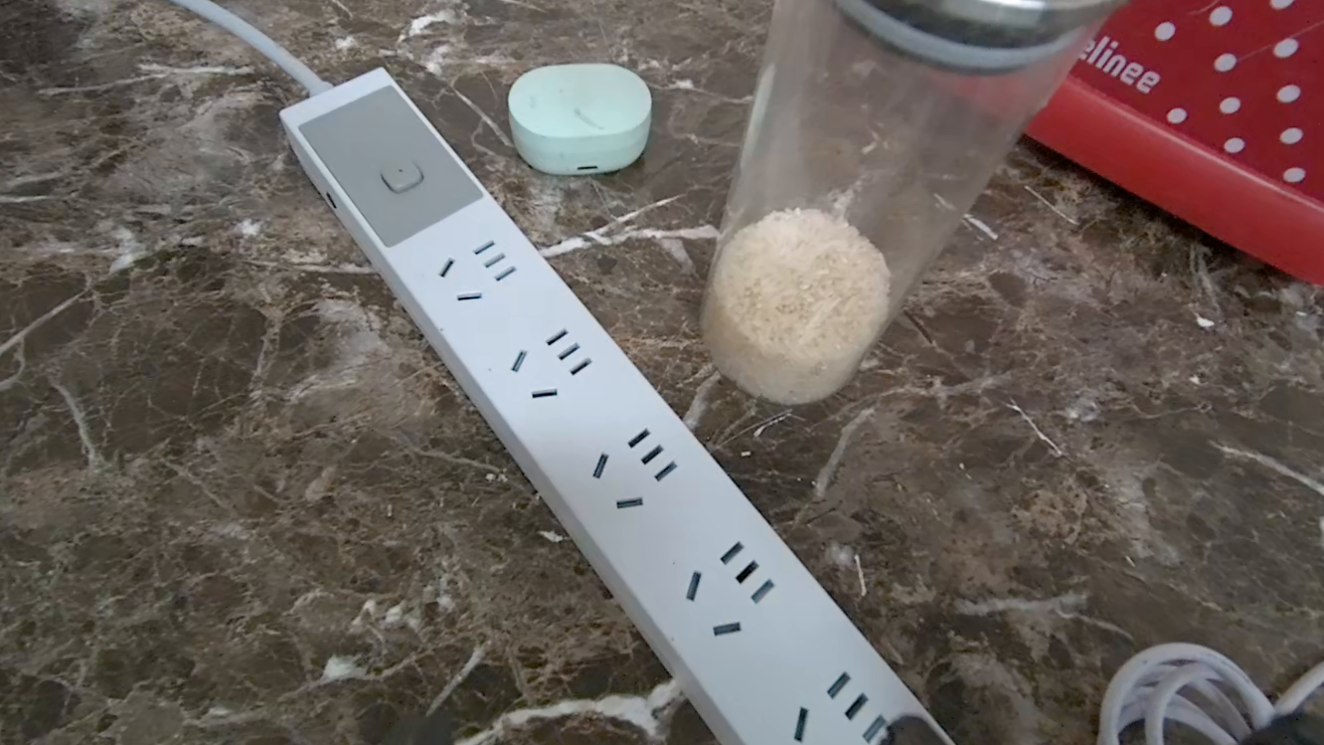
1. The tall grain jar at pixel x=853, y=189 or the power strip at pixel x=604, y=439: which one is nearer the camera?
the tall grain jar
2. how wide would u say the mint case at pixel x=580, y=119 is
5.8 cm
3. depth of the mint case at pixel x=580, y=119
27.0 cm
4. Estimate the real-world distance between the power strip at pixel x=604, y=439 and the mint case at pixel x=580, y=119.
13.4 cm
